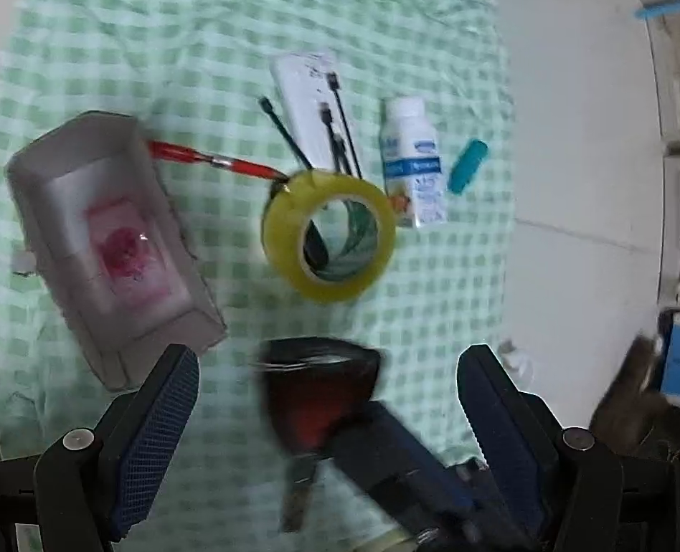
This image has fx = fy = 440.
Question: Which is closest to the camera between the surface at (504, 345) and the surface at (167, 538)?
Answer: The surface at (167, 538)

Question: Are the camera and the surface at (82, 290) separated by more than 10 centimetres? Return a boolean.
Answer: True

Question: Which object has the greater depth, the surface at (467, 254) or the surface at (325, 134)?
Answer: The surface at (467, 254)

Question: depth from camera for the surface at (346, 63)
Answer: ~41.8 centimetres

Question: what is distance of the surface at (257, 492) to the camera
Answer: ~42.0 centimetres

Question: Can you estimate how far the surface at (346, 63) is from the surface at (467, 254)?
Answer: ~27.1 centimetres

